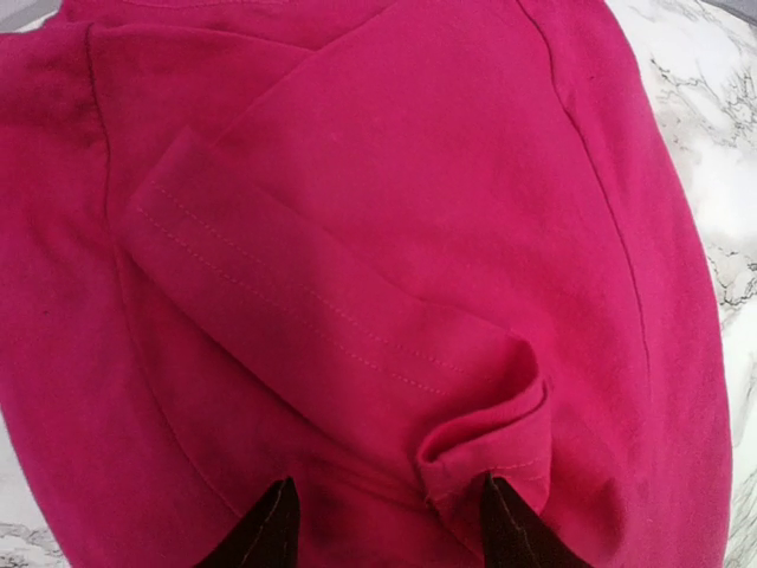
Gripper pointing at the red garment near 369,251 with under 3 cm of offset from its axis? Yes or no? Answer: no
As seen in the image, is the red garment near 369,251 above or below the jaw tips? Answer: above
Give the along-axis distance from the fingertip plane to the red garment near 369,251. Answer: 1.3 in
